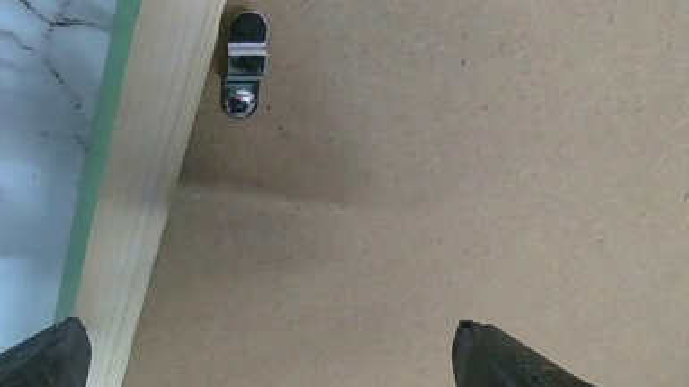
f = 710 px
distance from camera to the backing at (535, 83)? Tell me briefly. 0.177 m or so.
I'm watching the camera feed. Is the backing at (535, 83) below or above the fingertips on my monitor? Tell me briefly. The backing at (535, 83) appears above the fingertips in the picture.
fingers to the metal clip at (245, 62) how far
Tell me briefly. Roughly 0.059 m.
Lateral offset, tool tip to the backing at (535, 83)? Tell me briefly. Roughly 0.064 m to the right.
